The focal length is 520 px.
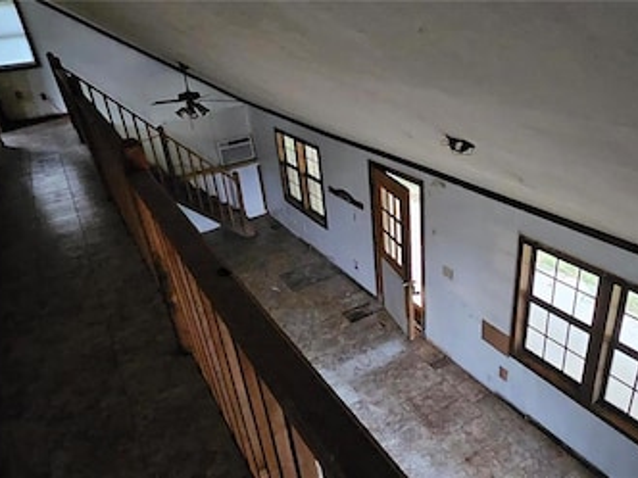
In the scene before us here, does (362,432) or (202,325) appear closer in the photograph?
(362,432)

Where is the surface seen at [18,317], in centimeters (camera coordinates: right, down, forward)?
(-139, 37, 257)

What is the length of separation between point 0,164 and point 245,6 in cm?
428

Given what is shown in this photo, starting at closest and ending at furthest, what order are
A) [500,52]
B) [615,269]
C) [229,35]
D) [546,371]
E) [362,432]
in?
[362,432] → [500,52] → [229,35] → [615,269] → [546,371]

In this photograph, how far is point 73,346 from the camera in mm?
2304

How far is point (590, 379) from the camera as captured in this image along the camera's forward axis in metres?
3.81

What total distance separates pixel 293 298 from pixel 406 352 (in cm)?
185

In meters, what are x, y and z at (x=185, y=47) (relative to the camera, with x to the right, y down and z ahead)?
(-0.99, -1.45, 4.04)

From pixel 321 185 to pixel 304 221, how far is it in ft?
3.40

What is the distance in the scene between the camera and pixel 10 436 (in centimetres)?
187

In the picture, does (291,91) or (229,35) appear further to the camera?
(291,91)

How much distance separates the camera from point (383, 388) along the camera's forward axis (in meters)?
5.26

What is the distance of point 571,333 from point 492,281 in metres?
0.79

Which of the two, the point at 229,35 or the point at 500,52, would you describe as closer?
the point at 500,52

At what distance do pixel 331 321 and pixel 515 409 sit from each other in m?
2.46

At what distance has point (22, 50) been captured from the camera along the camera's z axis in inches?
362

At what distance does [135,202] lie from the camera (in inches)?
82.7

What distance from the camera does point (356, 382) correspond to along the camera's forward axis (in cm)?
539

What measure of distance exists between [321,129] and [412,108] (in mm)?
3834

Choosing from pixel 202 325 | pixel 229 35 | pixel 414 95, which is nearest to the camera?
pixel 202 325

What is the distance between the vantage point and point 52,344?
233 centimetres

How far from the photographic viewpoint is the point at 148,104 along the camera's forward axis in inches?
339

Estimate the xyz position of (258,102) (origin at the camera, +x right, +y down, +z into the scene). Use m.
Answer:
(-0.73, -1.72, 6.63)
